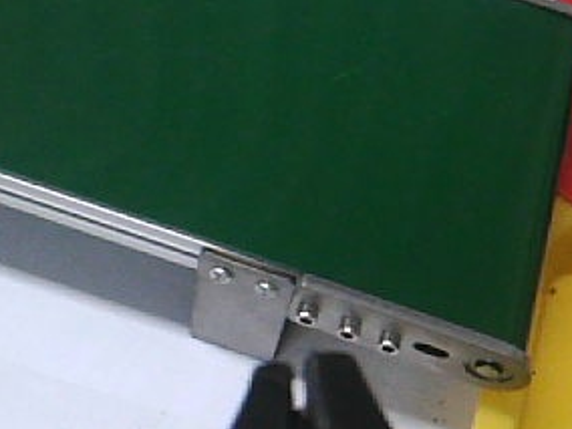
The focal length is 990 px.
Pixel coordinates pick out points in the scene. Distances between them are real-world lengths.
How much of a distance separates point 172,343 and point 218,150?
3.25 inches

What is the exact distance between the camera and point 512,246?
336 mm

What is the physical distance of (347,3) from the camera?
1.252ft

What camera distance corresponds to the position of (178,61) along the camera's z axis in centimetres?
35.8

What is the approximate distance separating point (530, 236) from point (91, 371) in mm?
166

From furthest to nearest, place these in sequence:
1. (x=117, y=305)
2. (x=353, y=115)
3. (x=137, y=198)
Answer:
(x=117, y=305), (x=353, y=115), (x=137, y=198)

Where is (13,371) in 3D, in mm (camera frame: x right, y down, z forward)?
(-99, 57, 366)

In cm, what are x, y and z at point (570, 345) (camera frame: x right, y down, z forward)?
(11.3, 5.2, 39.5)

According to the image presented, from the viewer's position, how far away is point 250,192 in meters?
0.334

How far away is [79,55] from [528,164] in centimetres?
16.6

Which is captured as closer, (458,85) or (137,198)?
(137,198)

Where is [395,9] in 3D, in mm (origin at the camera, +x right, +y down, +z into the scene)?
(43, -80, 383)

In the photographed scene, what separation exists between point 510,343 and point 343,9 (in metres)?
0.145

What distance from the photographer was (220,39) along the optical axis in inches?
14.40

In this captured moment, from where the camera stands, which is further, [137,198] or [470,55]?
[470,55]

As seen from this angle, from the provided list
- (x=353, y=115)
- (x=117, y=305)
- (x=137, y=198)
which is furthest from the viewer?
(x=117, y=305)

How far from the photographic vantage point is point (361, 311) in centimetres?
32.1

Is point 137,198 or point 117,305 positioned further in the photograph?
point 117,305

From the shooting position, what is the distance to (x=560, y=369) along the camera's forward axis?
1.275 ft

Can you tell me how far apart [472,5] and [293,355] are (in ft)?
0.505

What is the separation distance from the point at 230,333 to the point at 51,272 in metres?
0.077

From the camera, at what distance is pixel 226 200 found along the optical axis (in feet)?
1.088

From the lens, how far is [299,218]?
1.088ft
